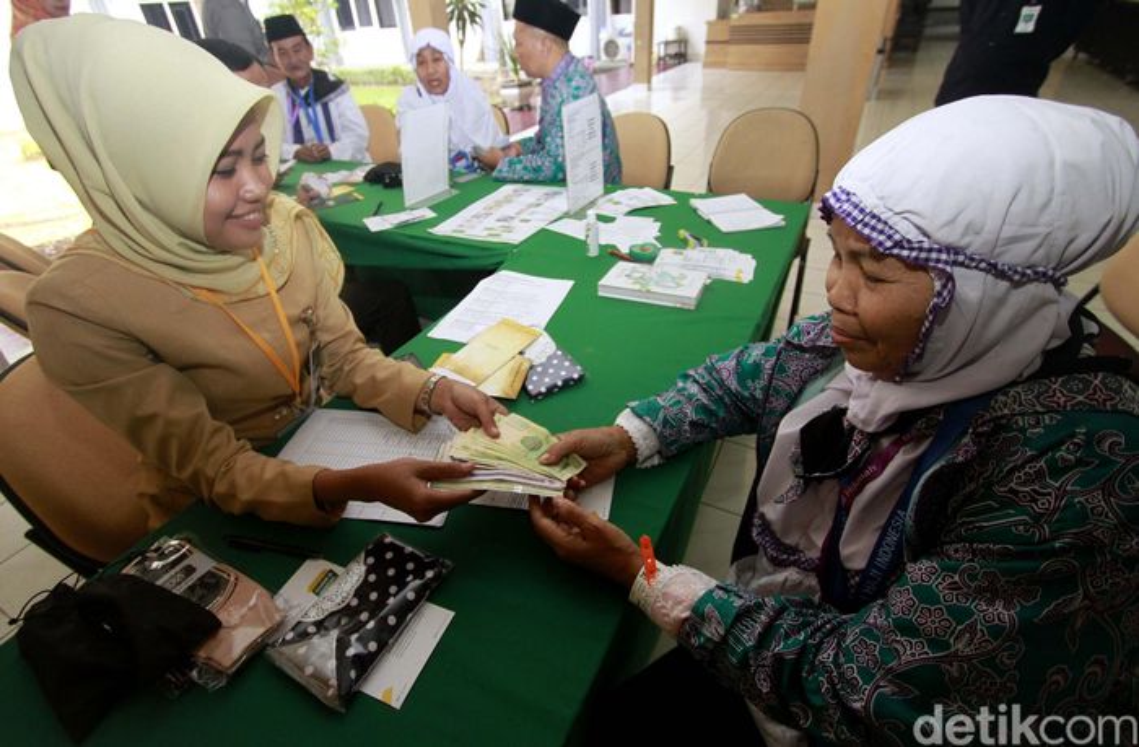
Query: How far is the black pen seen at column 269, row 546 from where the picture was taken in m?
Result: 0.824
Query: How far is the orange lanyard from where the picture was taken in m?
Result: 0.978
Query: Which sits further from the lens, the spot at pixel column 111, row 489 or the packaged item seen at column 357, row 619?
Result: spot at pixel column 111, row 489
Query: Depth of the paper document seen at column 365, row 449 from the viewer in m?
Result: 0.981
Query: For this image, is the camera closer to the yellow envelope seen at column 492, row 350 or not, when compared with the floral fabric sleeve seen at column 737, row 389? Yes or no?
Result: no
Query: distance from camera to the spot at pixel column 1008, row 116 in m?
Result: 0.622
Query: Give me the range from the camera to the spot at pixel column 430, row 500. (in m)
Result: 0.792
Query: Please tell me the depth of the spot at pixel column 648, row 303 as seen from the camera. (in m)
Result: 1.332
